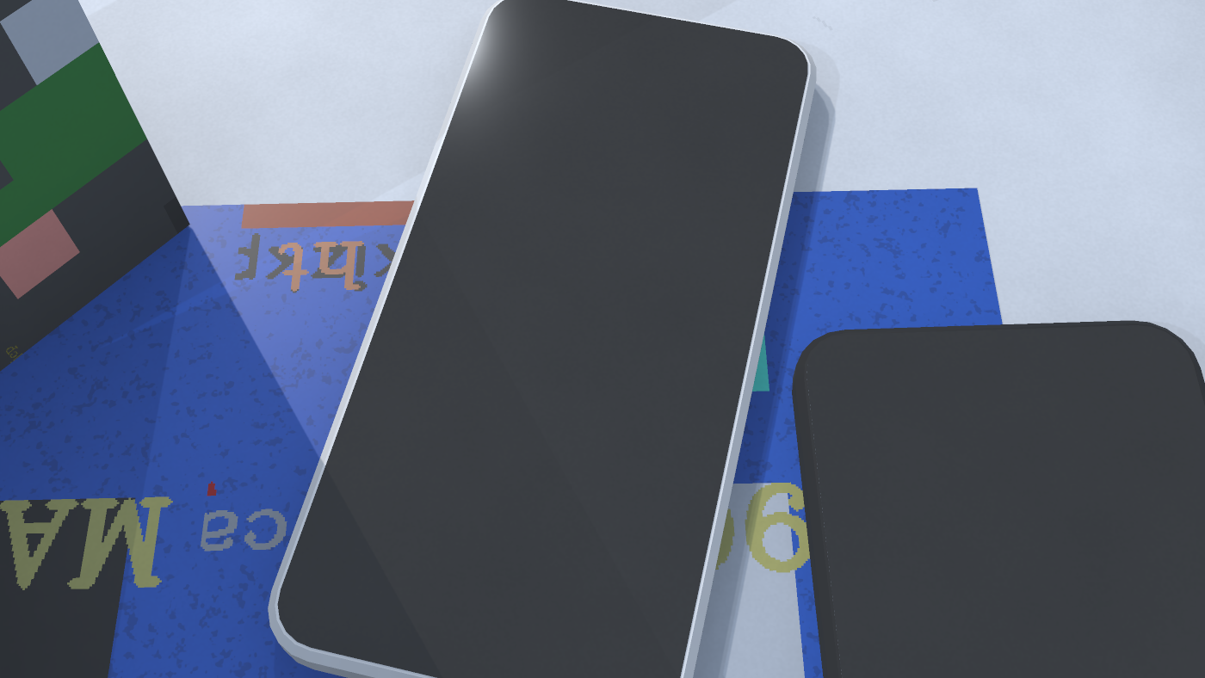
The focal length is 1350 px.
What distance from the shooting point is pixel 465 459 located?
0.789 feet

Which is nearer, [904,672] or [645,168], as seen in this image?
[904,672]

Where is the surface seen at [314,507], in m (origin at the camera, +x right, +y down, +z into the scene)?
(-0.050, 0.029, 0.236)

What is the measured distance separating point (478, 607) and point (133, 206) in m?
0.103

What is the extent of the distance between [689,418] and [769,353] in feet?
0.083

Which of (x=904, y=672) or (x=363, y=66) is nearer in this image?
(x=904, y=672)

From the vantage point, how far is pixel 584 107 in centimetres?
27.8

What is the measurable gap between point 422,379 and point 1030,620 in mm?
114

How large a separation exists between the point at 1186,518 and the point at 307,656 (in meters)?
0.152

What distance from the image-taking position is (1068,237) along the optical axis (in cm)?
27.2

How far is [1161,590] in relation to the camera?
0.228 m

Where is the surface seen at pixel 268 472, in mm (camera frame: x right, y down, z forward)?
(-61, 25, 249)

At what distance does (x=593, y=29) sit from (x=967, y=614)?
143 mm

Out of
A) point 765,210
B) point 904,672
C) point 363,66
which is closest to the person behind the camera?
point 904,672

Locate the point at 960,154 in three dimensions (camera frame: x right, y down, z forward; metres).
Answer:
(0.075, -0.038, 0.282)

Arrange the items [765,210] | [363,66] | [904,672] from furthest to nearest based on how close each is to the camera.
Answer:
[363,66], [765,210], [904,672]

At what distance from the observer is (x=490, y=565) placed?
23.1cm

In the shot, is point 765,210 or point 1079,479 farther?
point 765,210

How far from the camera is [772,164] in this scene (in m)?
0.271

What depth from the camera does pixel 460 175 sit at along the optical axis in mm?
270

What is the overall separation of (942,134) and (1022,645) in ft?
0.366

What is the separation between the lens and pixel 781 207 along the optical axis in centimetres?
26.6

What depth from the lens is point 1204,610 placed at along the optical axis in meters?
0.226
